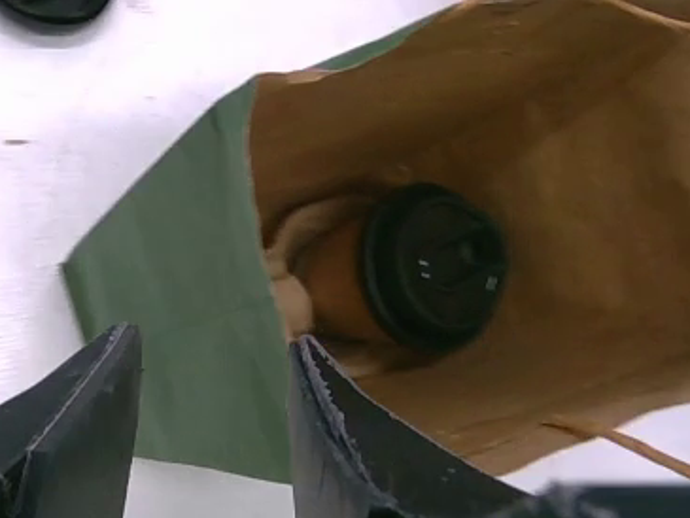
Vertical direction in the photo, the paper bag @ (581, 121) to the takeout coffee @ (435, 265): down.
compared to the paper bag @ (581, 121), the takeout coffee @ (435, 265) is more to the left in this shot.
